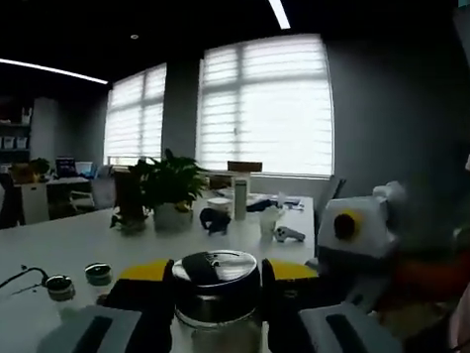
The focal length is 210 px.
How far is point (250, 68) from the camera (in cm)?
239.5
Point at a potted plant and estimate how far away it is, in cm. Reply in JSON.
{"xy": [172, 180], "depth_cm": 92.1}
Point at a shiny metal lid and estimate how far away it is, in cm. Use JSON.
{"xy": [217, 282], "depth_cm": 8.1}
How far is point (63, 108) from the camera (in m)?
3.910
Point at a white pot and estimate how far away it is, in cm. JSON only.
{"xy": [168, 219], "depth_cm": 91.8}
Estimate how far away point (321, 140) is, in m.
2.050
